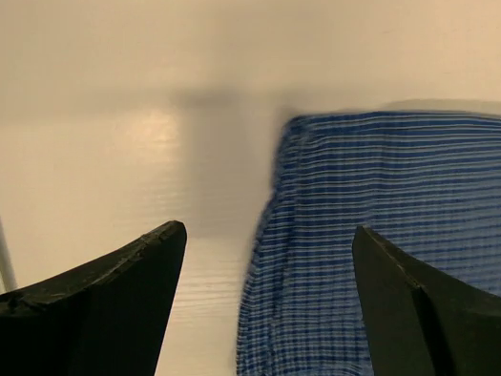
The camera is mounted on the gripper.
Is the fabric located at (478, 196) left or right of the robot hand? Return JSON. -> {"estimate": "right"}
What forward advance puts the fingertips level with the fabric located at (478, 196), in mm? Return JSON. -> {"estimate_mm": 85}
